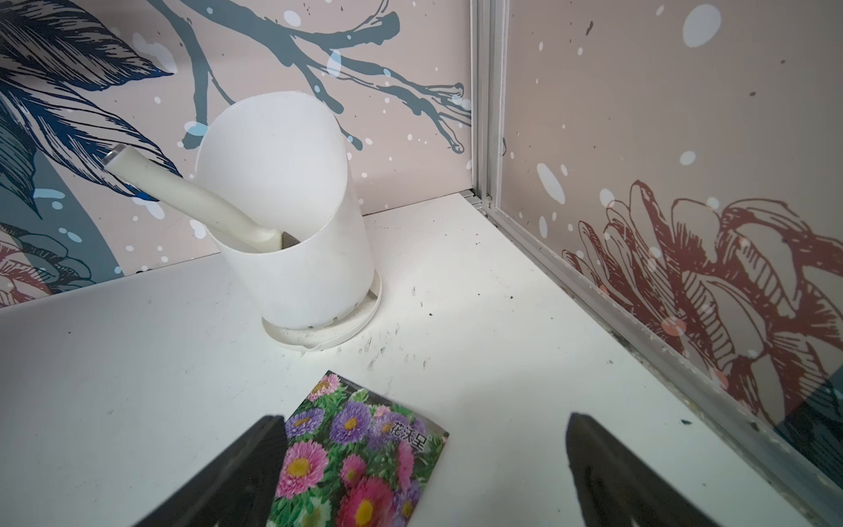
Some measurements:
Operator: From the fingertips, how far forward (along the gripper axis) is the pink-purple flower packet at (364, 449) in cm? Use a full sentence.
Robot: In the pointing direction, the distance still to close between the jaws and the pink-purple flower packet at (364, 449) is 6.2 cm.
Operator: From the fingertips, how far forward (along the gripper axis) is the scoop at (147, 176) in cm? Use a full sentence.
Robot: In the pointing direction, the distance still to close between the jaws and the scoop at (147, 176) is 12.2 cm.
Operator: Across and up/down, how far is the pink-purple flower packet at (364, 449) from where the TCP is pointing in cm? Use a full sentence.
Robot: Relative to where the gripper currently aims, the pink-purple flower packet at (364, 449) lies 3.9 cm to the left and 10.5 cm down.
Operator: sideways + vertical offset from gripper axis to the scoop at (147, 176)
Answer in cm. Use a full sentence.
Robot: The sideways and vertical offset from the gripper's axis to the scoop at (147, 176) is 17.2 cm to the left and 5.0 cm up.
